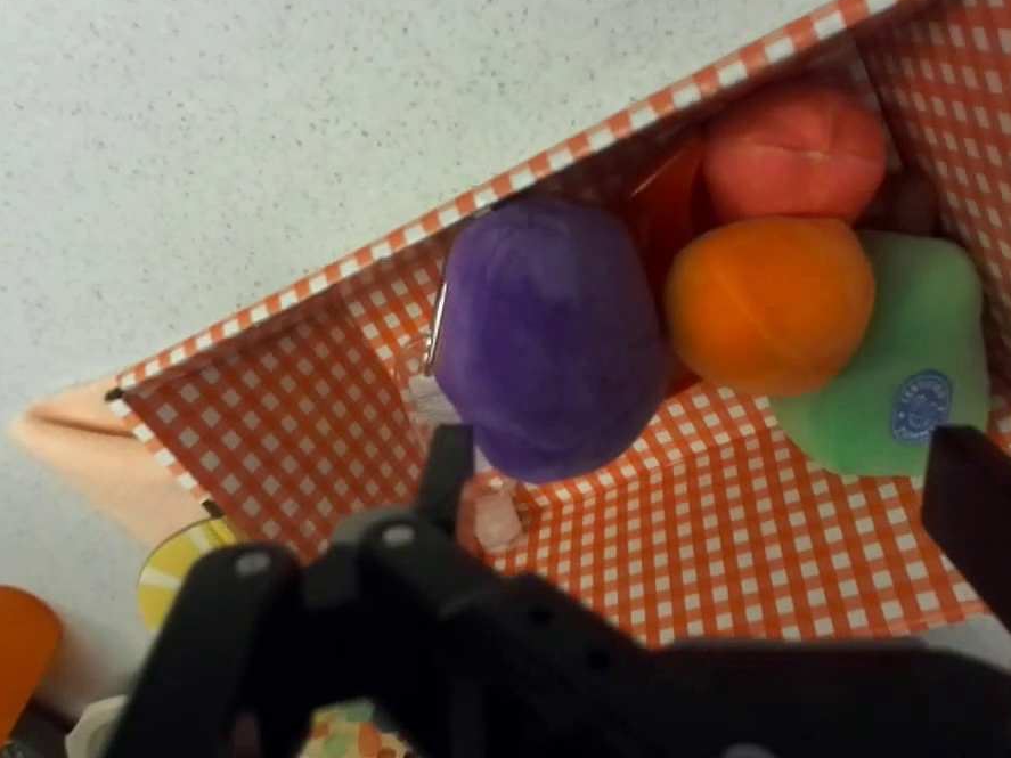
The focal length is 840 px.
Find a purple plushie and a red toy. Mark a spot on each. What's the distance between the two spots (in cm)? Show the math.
Purple plushie: pixel (551, 335), depth ≈ 20.1 cm
Red toy: pixel (797, 155), depth ≈ 22.5 cm
Offset across the image ≈ 8.3 cm
Depth offset = 22.5 − 20.1 = 2.4 cm
Total distance = √(offset across the image² + depth offset²) = √(8.3² + 2.4²) = 8.6 cm
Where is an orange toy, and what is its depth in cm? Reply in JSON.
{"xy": [771, 303], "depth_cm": 21.6}
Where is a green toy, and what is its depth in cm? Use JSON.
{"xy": [880, 358], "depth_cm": 25.3}
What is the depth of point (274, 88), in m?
0.305
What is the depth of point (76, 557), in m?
0.455
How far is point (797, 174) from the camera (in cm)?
22.7
